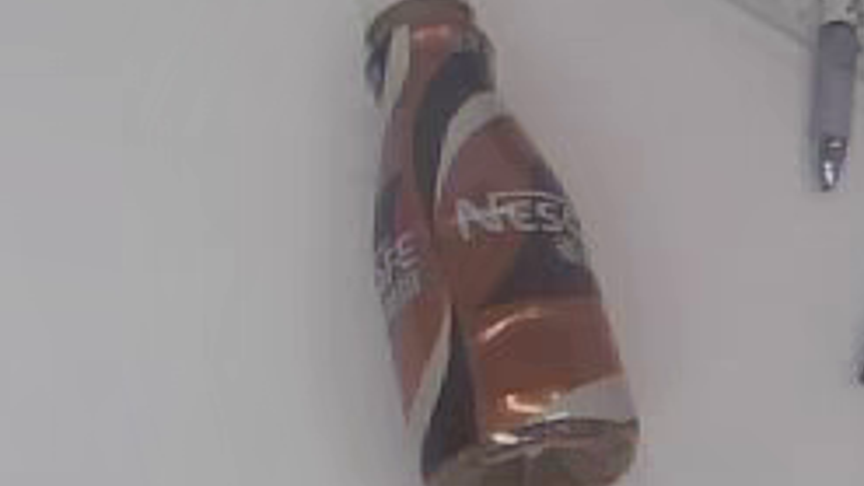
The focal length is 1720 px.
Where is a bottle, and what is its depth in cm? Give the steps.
Location: (505, 358)
Endpoints: (377, 264), (572, 209)
Span in the image = √((572 − 377)² + (264 − 209)²) = 203 px
Real span ≈ 5.3 cm
Distance = focal length × real span ÷ span in the image = 1720 × 5.3 ÷ 203 = 44.9 cm
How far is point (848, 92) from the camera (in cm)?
51.5
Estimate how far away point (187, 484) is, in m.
0.472
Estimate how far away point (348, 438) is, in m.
0.477
